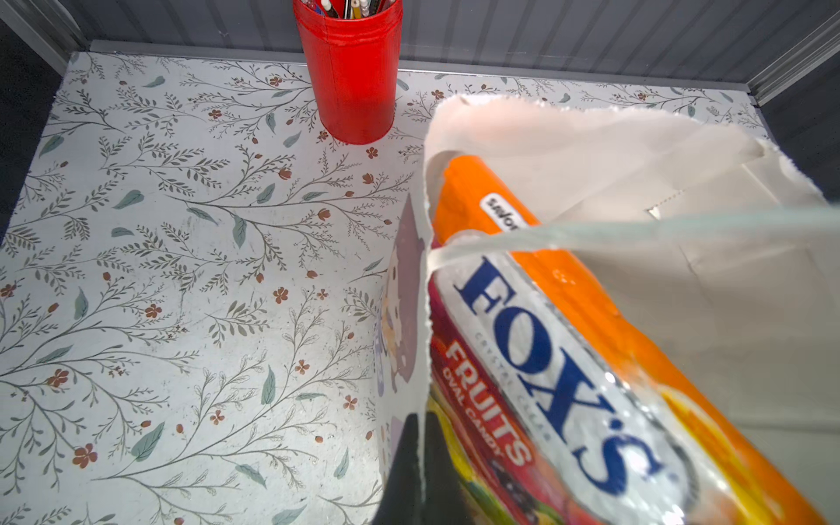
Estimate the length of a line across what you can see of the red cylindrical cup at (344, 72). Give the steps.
Physical span ≈ 9.9 cm
Edge pixels: (309, 72), (397, 72)
Apparent span = 397 - 309 = 88 px
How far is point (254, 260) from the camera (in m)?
0.343
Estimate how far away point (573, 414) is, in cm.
8.3
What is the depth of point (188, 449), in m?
0.280
